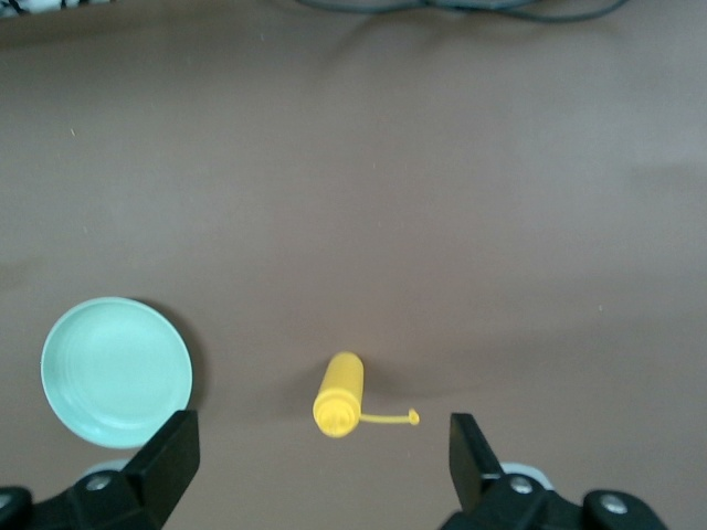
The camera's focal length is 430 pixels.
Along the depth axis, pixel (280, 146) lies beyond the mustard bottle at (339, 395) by 116 mm.
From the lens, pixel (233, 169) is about 546 mm away.
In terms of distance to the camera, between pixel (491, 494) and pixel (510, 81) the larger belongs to pixel (510, 81).
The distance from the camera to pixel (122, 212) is 554 mm.
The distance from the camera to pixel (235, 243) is 553 mm.
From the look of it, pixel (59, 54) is 540 mm from the camera.
